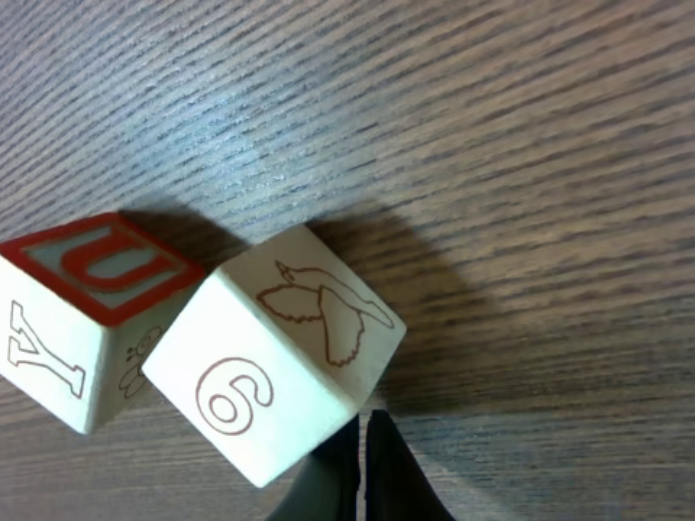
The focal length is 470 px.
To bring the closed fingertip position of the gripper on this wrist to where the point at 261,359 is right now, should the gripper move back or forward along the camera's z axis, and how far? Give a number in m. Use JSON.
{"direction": "back", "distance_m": 0.024}

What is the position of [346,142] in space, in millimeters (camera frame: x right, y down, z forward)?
(0, -22, 87)

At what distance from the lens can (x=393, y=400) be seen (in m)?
0.101

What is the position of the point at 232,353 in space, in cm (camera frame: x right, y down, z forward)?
(-1.7, 1.4, 7.2)

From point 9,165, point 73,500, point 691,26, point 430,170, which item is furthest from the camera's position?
point 73,500

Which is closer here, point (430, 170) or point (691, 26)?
point (691, 26)

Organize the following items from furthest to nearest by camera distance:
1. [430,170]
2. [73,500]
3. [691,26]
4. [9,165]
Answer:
[73,500]
[9,165]
[430,170]
[691,26]

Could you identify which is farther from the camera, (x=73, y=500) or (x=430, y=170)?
(x=73, y=500)

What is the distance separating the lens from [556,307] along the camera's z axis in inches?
3.21

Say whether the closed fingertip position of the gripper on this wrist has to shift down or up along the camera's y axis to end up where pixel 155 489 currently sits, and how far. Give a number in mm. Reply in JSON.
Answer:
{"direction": "down", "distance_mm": 36}

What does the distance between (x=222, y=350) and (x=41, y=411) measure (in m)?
0.122

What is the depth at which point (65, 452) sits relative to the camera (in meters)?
0.158

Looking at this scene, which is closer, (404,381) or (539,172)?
(539,172)

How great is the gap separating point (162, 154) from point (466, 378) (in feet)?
0.262

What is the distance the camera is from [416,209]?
8.6 cm

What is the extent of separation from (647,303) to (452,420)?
44mm

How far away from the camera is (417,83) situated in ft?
0.258

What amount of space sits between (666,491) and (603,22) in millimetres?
83

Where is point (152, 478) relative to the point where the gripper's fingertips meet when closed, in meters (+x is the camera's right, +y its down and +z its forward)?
(-0.062, 0.032, 0.049)

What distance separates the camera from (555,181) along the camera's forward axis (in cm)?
7.5

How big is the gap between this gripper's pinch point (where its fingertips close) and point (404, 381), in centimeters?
1.4

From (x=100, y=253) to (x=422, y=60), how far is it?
0.074 metres

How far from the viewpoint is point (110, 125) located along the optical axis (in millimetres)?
106

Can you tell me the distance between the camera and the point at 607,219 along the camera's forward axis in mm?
74

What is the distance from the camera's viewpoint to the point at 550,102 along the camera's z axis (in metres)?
0.072

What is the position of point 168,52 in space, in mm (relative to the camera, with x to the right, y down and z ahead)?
(-36, -42, 95)
